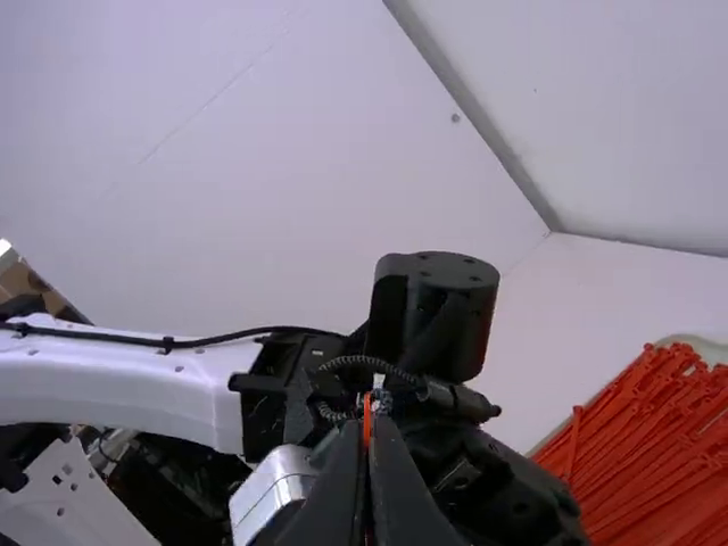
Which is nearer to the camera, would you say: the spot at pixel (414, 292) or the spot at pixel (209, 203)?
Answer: the spot at pixel (414, 292)
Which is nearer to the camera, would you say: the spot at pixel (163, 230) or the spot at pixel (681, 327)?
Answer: the spot at pixel (681, 327)
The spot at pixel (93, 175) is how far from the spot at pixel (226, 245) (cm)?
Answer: 24.3 centimeters
